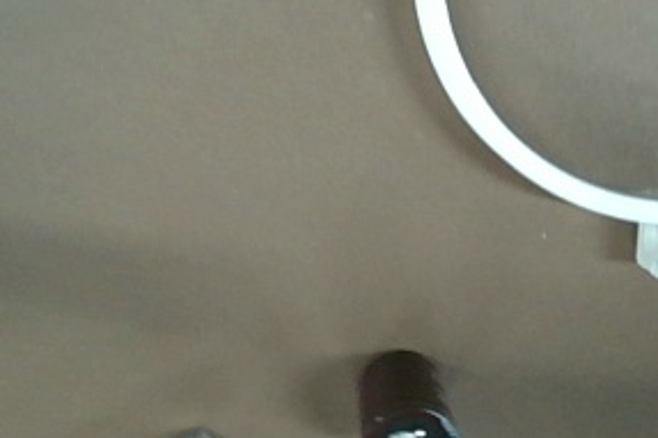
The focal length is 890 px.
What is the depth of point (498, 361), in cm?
31.1
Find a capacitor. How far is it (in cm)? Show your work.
Location: (409, 434)
Edge pixels: (363, 426), (450, 419)
Span in pixels = sqrt((450 - 363)**2 + (426 - 419)**2) = 87 px
Physical span ~ 2.6 cm
Distance from the camera = focal length * physical span / span in pixels = 890 * 2.6 / 87 = 26.6 cm
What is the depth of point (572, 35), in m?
0.284
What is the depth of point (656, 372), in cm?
31.2
